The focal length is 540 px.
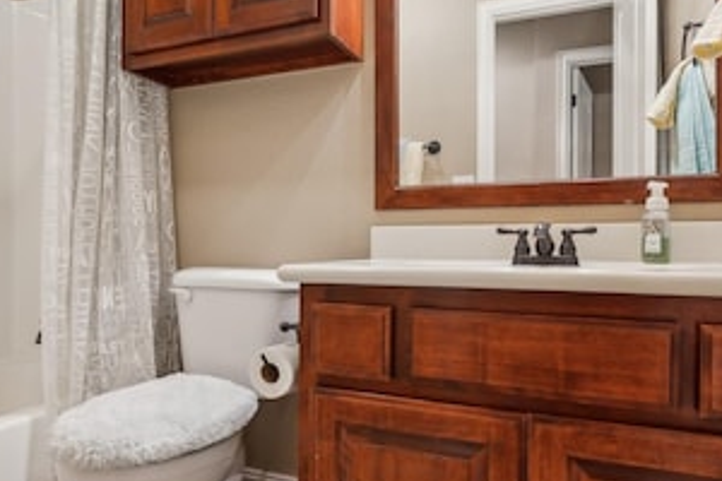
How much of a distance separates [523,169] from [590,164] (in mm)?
160

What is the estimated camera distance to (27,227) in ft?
6.45

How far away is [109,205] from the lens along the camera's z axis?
153cm

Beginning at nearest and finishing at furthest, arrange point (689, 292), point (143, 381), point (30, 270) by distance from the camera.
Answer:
point (689, 292) < point (143, 381) < point (30, 270)

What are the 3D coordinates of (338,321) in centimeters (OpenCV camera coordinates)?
(-6, 16, 112)

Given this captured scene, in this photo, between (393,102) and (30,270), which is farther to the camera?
(30,270)

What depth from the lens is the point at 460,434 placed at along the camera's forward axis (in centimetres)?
103

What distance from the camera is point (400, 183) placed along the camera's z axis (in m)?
1.59

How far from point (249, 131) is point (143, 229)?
48 centimetres

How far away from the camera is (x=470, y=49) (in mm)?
1525

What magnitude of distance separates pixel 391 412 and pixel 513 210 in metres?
0.69

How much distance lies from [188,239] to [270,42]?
2.53 feet

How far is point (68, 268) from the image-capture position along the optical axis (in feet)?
4.68

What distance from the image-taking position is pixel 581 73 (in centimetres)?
144

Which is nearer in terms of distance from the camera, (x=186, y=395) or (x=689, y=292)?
(x=689, y=292)

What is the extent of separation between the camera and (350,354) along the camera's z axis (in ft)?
3.64

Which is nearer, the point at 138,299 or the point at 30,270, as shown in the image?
the point at 138,299

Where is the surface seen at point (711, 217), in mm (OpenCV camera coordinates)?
(810, -58, 1368)

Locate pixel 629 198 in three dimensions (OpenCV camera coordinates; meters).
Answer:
(0.64, -0.11, 1.40)

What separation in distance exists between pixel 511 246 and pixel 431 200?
9.7 inches

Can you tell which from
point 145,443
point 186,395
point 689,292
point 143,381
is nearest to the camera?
point 689,292

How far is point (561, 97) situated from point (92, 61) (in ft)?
4.27

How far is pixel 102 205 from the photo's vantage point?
1.52 meters
